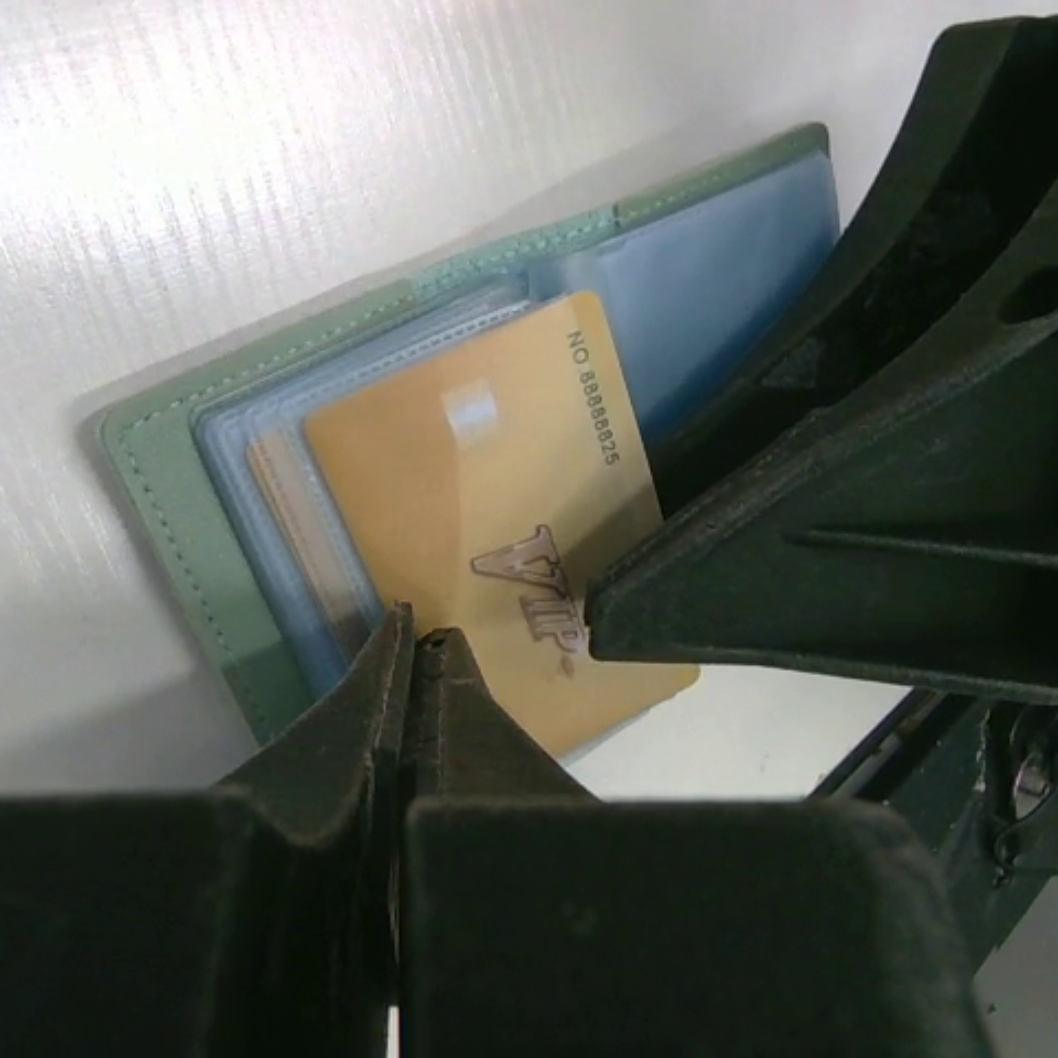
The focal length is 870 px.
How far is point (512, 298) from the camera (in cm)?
15.5
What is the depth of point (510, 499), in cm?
15.2
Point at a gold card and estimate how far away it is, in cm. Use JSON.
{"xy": [486, 472], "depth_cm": 14.9}
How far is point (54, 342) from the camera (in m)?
0.123
